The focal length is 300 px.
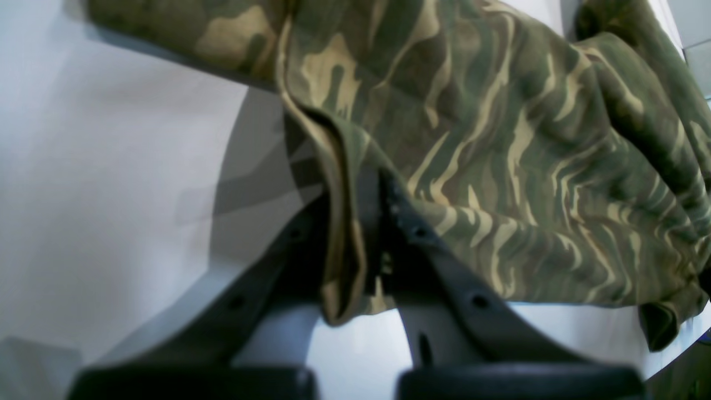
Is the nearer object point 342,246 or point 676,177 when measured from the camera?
point 342,246

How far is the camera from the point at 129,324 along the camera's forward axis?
0.108 metres

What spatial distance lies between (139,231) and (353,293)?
83 millimetres

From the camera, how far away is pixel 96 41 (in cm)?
11.3

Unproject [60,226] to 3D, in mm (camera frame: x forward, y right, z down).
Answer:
(102, -104, 8)

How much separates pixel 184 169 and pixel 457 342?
0.378ft

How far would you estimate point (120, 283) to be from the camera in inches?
4.24

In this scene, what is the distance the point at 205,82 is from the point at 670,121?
0.361 meters

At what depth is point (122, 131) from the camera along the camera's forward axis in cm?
11.3

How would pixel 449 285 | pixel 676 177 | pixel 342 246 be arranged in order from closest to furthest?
pixel 449 285 < pixel 342 246 < pixel 676 177

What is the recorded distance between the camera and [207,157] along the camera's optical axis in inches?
4.88

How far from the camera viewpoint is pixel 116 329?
0.349ft

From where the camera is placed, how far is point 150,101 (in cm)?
11.8

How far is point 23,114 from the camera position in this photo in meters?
0.101

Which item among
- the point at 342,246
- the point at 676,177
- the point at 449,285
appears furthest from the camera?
the point at 676,177

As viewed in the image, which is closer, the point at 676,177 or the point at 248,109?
the point at 248,109

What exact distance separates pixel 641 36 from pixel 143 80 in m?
0.362

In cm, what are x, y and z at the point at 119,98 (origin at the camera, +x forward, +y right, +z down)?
(11.4, -9.2, -4.0)

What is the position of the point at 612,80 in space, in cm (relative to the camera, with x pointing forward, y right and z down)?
(22.2, 18.7, -9.2)

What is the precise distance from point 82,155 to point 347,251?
0.332ft

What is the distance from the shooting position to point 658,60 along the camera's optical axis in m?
0.254

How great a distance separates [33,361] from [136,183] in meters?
0.066

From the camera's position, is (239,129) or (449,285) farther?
(239,129)
